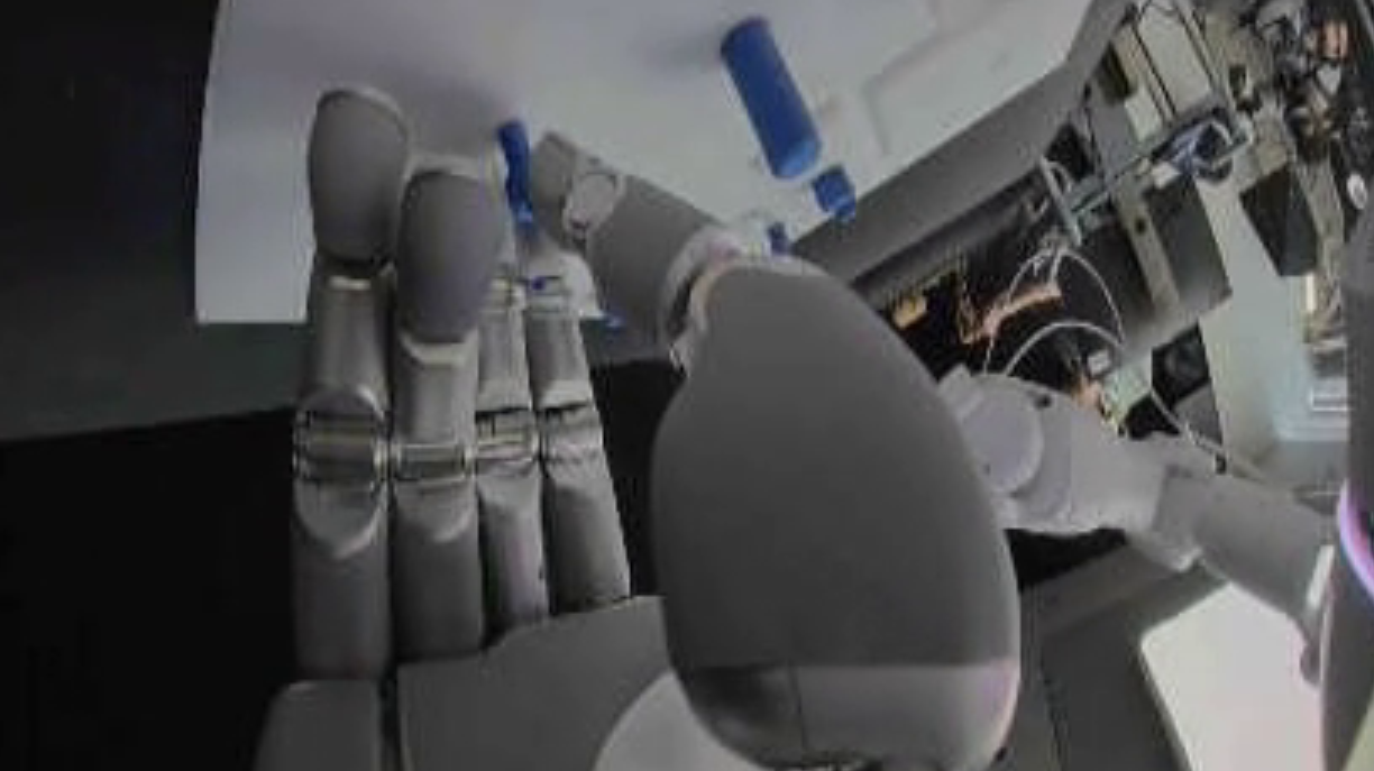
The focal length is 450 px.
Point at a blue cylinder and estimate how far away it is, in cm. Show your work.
Pixel: (766, 89)
Endpoints: (739, 24), (802, 169)
Size in pixels = sqrt((802 - 739)**2 + (169 - 24)**2) = 158 px
Real size ~ 4.1 cm
Distance from the camera = focal length * real size / size in pixels = 450 * 4.1 / 158 = 11.7 cm
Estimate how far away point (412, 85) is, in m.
0.109
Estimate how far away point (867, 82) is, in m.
0.187
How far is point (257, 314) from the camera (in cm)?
16.1
